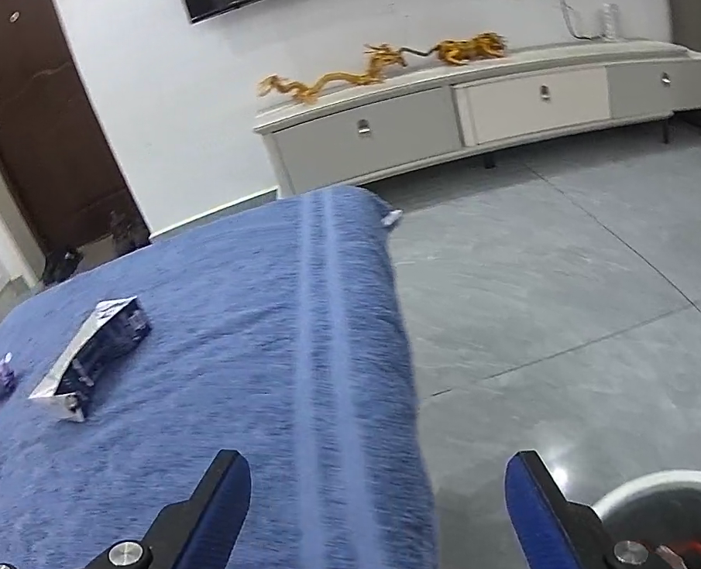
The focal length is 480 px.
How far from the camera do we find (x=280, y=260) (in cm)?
46.2

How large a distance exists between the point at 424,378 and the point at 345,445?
71.2 cm

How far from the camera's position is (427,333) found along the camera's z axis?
1.054 meters

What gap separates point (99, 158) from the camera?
7.284 ft

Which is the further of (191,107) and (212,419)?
(191,107)

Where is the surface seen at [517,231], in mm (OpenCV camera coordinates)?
(475, -161, 1308)

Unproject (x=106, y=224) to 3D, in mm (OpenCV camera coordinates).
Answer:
(-1369, -362, 2419)

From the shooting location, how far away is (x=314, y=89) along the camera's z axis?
153.5cm

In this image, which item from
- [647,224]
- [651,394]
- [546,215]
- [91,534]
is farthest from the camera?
[546,215]

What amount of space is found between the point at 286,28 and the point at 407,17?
434 millimetres

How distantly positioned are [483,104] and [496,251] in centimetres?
56.6

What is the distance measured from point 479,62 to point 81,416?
159.1 cm

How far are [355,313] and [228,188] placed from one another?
1.593 m

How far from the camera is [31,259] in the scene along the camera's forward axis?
2.274 metres

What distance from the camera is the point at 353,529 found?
0.210 meters

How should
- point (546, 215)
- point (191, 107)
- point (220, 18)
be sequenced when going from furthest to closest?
point (191, 107)
point (220, 18)
point (546, 215)

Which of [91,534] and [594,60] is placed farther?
[594,60]

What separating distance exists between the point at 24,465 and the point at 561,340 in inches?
37.08

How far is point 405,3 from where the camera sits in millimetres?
1516

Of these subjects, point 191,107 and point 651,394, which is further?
point 191,107

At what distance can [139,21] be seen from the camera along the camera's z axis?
142.2 centimetres

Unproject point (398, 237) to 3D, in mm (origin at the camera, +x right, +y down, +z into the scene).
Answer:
(145, -145, 1449)

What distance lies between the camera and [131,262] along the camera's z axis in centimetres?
59.6
